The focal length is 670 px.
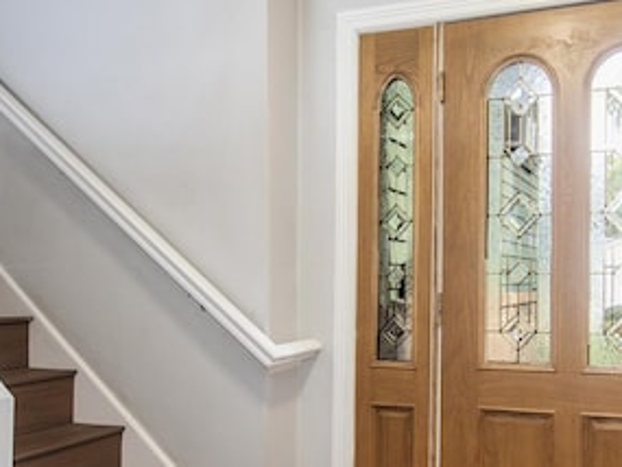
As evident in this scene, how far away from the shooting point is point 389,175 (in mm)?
2363

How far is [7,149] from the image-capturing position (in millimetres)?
2910

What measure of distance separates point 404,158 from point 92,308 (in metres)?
1.27

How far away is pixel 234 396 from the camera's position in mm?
2297

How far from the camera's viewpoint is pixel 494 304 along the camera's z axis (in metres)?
2.15

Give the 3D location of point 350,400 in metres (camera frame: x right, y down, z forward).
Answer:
(0.14, 0.59, 2.32)

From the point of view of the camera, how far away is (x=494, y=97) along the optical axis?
2200mm

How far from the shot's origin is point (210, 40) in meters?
2.47

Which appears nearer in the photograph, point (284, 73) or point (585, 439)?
point (585, 439)

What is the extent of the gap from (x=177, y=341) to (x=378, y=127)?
102 centimetres

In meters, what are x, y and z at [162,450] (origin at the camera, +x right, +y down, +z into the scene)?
(-0.50, 0.77, 2.43)

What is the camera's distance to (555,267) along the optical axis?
2.05m

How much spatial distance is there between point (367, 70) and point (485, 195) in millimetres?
617

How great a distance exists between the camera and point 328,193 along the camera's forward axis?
7.91 feet

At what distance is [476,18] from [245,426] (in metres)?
1.57

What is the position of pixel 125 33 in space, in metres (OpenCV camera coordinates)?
(-0.64, -0.71, 2.65)

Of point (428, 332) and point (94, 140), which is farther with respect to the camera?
point (94, 140)

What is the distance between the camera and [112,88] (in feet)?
8.75

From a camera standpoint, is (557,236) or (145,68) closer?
(557,236)

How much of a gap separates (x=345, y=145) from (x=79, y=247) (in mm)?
1067

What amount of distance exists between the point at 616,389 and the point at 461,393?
508mm
